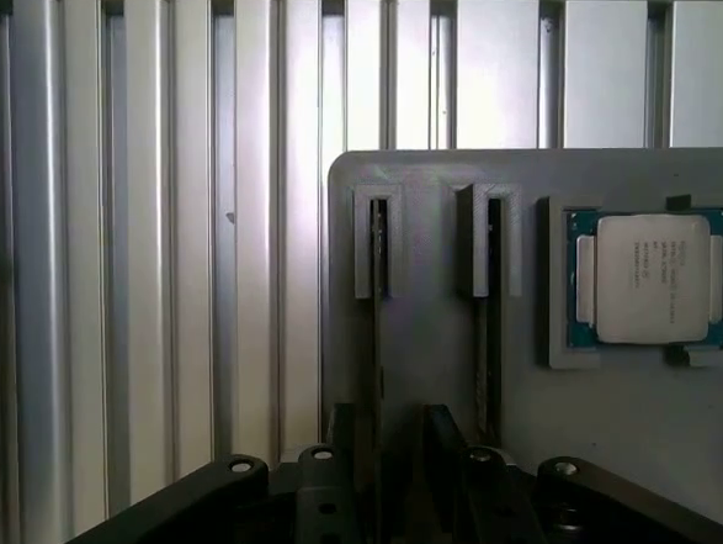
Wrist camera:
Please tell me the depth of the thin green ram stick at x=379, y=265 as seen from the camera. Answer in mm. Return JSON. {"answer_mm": 152}
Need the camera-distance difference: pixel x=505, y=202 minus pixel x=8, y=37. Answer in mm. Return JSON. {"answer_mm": -28}
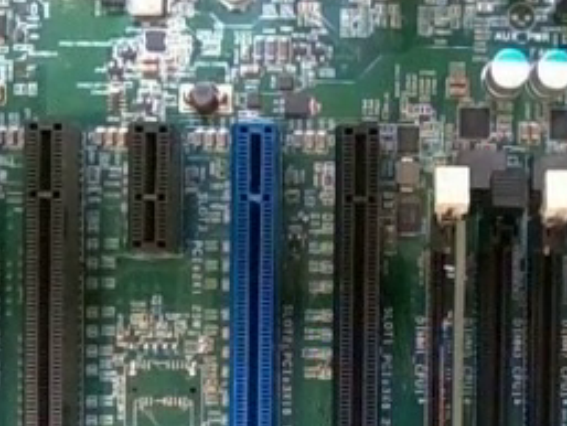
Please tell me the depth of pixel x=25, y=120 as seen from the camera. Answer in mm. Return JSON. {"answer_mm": 189}
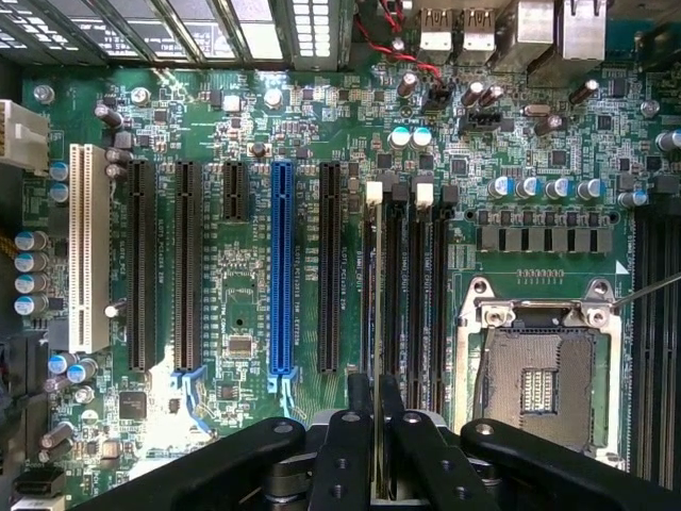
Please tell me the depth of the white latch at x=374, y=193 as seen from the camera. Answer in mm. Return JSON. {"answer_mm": 168}
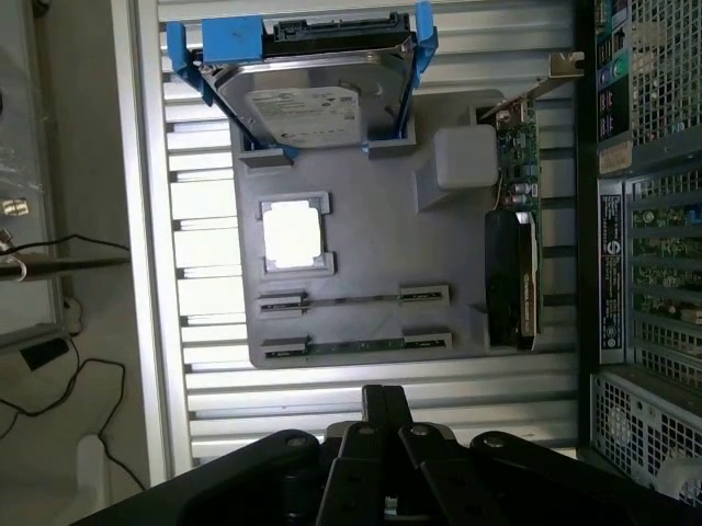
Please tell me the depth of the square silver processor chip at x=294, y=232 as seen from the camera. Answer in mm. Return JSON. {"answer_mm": 330}
